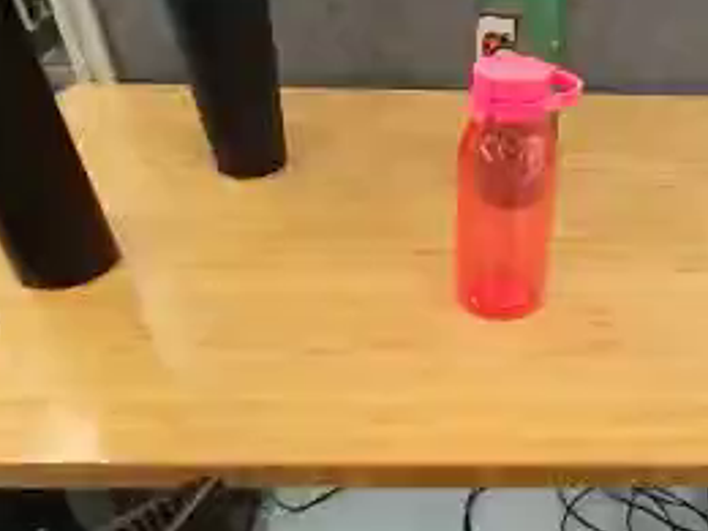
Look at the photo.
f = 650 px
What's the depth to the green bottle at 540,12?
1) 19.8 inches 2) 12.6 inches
1) 19.8 inches
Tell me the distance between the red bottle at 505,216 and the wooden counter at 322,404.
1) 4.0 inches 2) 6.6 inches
2) 6.6 inches
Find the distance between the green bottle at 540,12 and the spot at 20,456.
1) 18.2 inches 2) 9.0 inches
1) 18.2 inches
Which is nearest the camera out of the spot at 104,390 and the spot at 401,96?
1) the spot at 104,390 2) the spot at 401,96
1) the spot at 104,390
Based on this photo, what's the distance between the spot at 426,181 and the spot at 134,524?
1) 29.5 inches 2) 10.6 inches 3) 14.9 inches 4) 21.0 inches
4) 21.0 inches
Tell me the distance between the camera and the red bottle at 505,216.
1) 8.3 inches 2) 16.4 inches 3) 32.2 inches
2) 16.4 inches
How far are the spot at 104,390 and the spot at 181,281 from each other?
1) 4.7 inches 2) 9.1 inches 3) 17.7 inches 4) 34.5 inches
1) 4.7 inches
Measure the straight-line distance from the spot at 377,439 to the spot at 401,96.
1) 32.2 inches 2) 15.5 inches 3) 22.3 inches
3) 22.3 inches
